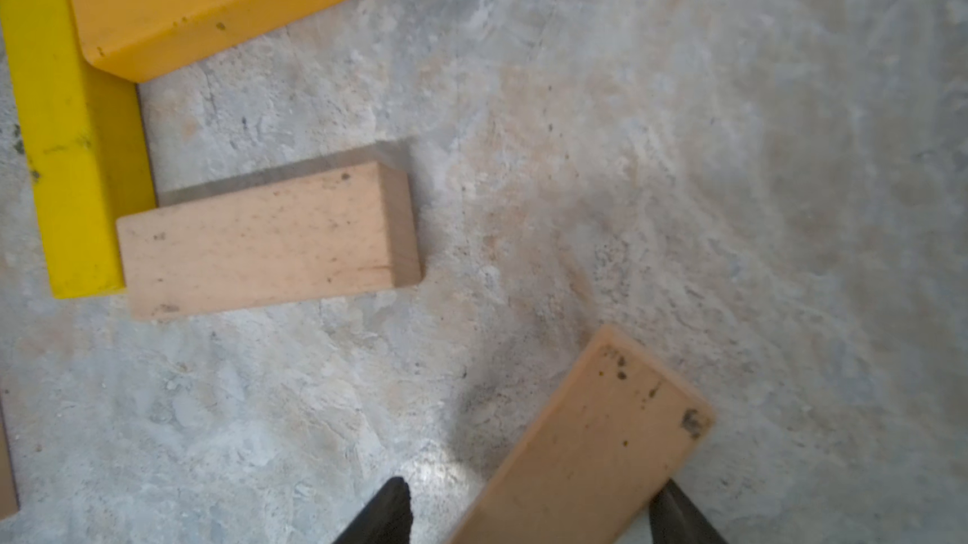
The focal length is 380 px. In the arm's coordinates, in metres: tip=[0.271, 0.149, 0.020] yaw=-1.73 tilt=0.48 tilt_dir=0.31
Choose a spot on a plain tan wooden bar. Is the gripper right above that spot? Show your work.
Plain tan wooden bar: pixel (317, 236)
Where the gripper would land: (536, 466)
Offset right in the picture ≈ -0.054 m
Offset up in the picture ≈ 0.059 m
Picture right, in the arm's axes = (cos(yaw), sin(yaw)) = (cos(-1.73), sin(-1.73)) = (-0.159, -0.987)
Picture up, in the arm's axes = (-sin(yaw), cos(yaw)) = (0.987, -0.159)
Move = offset right * picture right + offset up * picture up = -0.054 * (-0.159, -0.987) + 0.059 * (0.987, -0.159) = (0.067, 0.044) m
Goal = tip + move = (0.271, 0.149) + (0.067, 0.044) = (0.338, 0.193) m
Distance to move = sqrt(0.067^2 + 0.044^2) = 0.080 m
Lined up (within 0.02 m)? 0.080 >= 0.02, so no
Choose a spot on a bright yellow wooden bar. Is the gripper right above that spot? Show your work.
Bright yellow wooden bar: pixel (80, 121)
Where the gripper would land: (536, 466)
Offset right in the picture ≈ -0.135 m
Offset up in the picture ≈ 0.093 m
Picture right, in the arm's axes = (cos(yaw), sin(yaw)) = (cos(-1.73), sin(-1.73)) = (-0.159, -0.987)
Picture up, in the arm's axes = (-sin(yaw), cos(yaw)) = (0.987, -0.159)
Move = offset right * picture right + offset up * picture up = -0.135 * (-0.159, -0.987) + 0.093 * (0.987, -0.159) = (0.113, 0.118) m
Goal = tip + move = (0.271, 0.149) + (0.113, 0.118) = (0.384, 0.267) m
Distance to move = sqrt(0.113^2 + 0.118^2) = 0.163 m
Lined up (within 0.02 m)? 0.163 >= 0.02, so no
